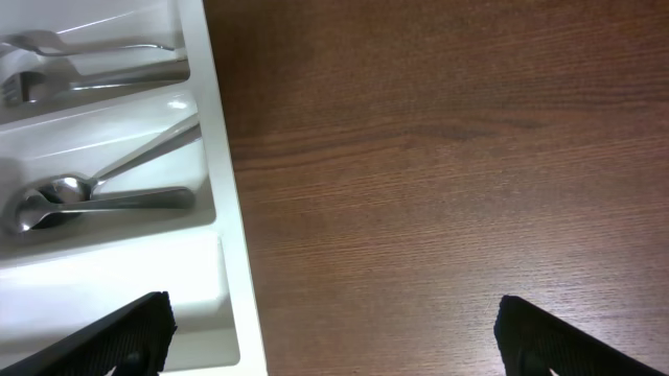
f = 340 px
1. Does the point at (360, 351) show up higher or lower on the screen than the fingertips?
lower
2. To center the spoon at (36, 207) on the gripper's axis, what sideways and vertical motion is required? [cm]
26.7 cm left; 7.1 cm down
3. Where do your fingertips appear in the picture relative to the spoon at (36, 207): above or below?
below
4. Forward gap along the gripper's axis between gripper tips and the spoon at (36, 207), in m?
approx. 0.194 m
